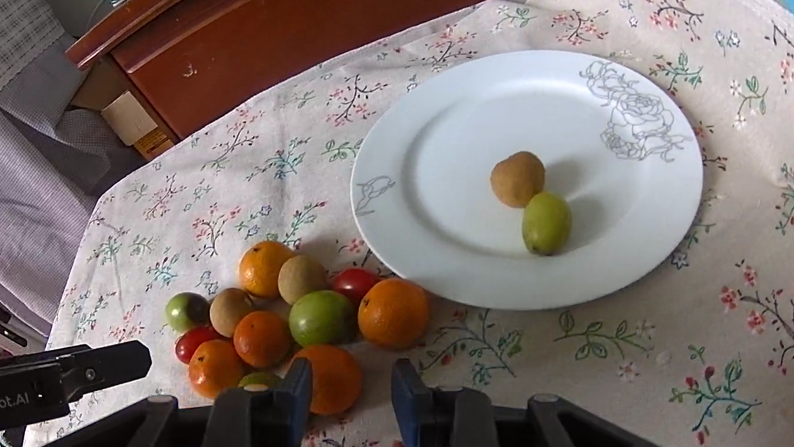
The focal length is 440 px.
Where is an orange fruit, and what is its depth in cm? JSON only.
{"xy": [394, 309], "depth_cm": 18.8}
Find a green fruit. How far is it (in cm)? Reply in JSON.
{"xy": [547, 219], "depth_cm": 18.1}
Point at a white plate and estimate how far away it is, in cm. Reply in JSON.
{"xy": [616, 147], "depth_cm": 20.8}
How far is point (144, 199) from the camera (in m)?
0.417
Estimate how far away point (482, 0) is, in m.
0.333
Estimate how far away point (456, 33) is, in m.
0.344
